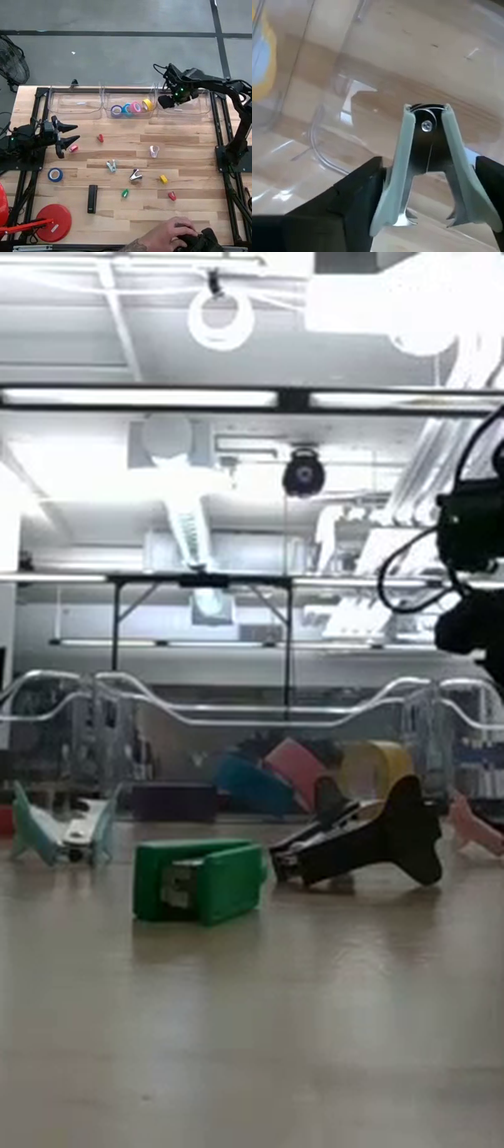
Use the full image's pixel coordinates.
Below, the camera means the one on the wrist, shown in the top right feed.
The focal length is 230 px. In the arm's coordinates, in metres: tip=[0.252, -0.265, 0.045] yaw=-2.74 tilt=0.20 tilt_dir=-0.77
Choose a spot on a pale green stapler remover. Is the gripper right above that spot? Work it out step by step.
Pale green stapler remover: at (427, 168)
Where the gripper would land: (432, 166)
Offset right in the picture ≈ -0.002 m
Offset up in the picture ≈ 0.002 m
Picture right, in the arm's axes = (cos(yaw), sin(yaw)) = (cos(-2.74), sin(-2.74)) = (-0.920, -0.391)
Picture up, in the arm's axes = (-sin(yaw), cos(yaw)) = (0.391, -0.920)
Move = offset right × picture right + offset up × picture up = -0.002 × (-0.920, -0.391) + 0.002 × (0.391, -0.920) = (0.003, -0.001) m
Goal = tip + move = (0.252, -0.265) + (0.003, -0.001) = (0.255, -0.266) m
Distance to move = √(0.003² + (-0.001)²) = 0.003 m
Lined up (within 0.02 m)? 0.003 < 0.02, so yes
